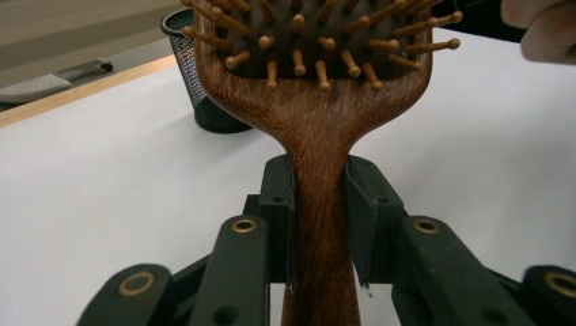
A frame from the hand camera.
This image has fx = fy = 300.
What depth does the camera see pixel (279, 60) at? No need to be exact. Answer in a sentence. That's 9cm.
Seen from the camera, which is farther off, pixel (481, 121) or pixel (386, 52)? Tell me briefly. Looks like pixel (481, 121).
What's the depth to pixel (529, 99)? No need to be exact. Answer in a sentence. I'd say 31cm.
